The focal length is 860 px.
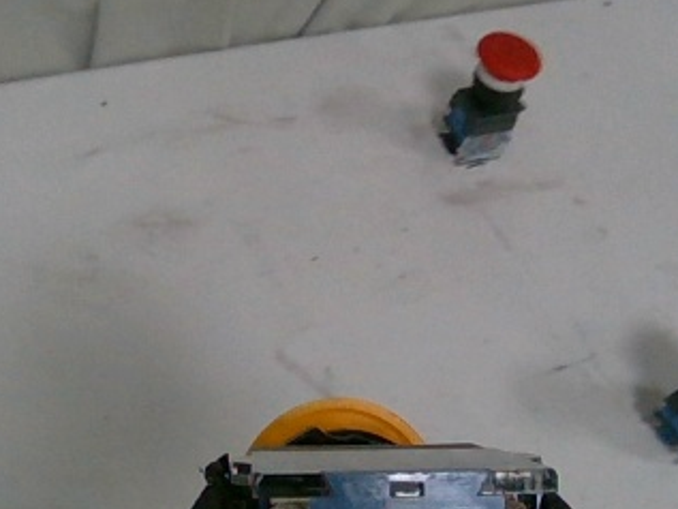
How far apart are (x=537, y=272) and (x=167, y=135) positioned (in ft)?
0.751

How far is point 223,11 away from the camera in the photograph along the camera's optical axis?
0.511 m

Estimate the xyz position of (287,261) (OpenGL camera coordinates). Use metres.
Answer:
(-0.028, -0.004, -0.464)

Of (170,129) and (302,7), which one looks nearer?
(170,129)

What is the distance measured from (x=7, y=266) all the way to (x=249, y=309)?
124 mm

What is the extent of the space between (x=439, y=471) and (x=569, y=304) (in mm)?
420

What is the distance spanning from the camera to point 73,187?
462mm

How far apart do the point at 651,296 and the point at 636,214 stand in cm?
6.2

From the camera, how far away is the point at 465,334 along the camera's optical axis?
460 mm

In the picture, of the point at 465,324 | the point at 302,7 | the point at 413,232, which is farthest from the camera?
the point at 302,7

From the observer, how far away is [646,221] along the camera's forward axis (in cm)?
54.1

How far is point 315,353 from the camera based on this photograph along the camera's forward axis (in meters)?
0.433

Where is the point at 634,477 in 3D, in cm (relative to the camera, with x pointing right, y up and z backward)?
(14.8, -11.2, -42.8)

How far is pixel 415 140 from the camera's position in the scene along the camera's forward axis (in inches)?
21.35

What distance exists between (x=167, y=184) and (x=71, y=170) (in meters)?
0.053

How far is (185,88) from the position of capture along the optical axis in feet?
1.725

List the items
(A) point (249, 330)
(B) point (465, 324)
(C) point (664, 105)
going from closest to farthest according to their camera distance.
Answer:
(A) point (249, 330) → (B) point (465, 324) → (C) point (664, 105)

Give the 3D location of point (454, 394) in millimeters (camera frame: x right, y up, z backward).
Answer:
(59, -72, -436)

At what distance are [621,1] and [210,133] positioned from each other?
0.366m

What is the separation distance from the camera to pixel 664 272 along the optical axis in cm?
51.7

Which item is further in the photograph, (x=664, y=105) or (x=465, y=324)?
(x=664, y=105)

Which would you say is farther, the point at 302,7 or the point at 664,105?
the point at 664,105

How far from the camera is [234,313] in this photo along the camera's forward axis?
0.437 meters
